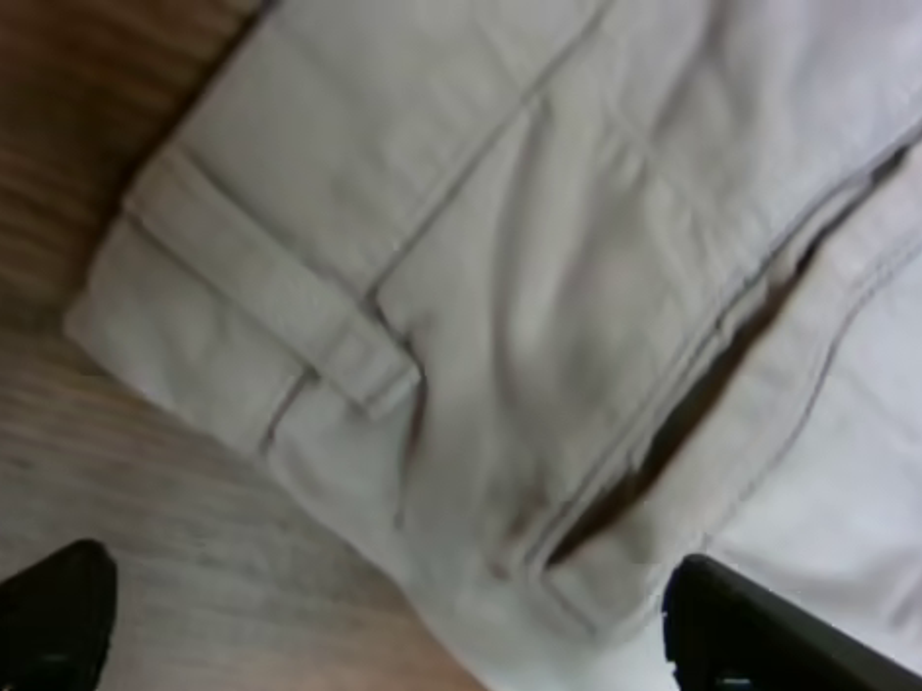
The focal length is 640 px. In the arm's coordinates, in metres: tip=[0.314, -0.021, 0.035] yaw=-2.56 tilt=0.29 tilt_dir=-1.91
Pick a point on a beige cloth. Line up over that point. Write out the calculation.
Beige cloth: pixel (482, 202)
Where the gripper would land: (342, 454)
Gap right in the picture: about 0.029 m
Gap up in the picture: about 0.053 m
Picture right, in the arm's axes = (cos(yaw), sin(yaw)) = (cos(-2.56), sin(-2.56)) = (-0.836, -0.549)
Picture up, in the arm's axes = (-sin(yaw), cos(yaw)) = (0.549, -0.836)
Move = gap right * picture right + gap up * picture up = 0.029 * (-0.836, -0.549) + 0.053 * (0.549, -0.836) = (0.005, -0.060) m
New position = tip + move = (0.314, -0.021) + (0.005, -0.060) = (0.319, -0.081) m
Length of the move = sqrt(0.005^2 + (-0.060)^2) = 0.060 m
Already lined up (within 0.02 m)? 0.060 >= 0.02, so no
